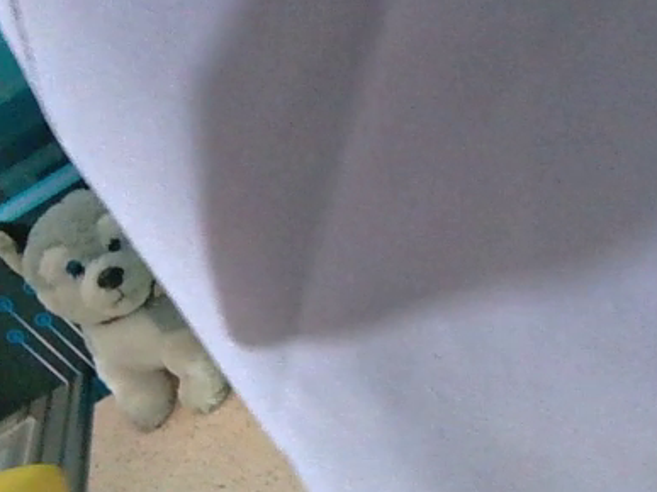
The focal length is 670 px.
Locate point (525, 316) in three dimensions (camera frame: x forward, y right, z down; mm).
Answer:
(101, 30, 11)

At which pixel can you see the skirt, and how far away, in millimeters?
(493, 263), 99 millimeters

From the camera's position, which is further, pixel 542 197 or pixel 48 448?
pixel 48 448

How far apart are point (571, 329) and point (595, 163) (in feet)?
0.086

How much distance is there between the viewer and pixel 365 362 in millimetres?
111

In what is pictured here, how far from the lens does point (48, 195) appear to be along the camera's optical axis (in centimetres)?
67.1

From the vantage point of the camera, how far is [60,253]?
54.1 centimetres

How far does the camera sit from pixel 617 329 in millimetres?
97

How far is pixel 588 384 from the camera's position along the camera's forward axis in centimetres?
10.2

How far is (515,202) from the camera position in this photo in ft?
0.309

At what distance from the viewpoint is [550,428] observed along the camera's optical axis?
0.350 feet

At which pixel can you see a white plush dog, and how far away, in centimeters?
(111, 304), 54.5 centimeters

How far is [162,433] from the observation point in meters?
0.630

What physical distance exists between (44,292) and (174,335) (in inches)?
4.38

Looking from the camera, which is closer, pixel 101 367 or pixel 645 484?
pixel 645 484

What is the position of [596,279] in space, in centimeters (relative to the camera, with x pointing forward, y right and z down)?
(9.6, 3.9, 0.5)

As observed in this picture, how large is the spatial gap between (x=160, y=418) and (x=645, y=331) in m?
0.597

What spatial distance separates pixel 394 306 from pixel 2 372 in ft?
2.513
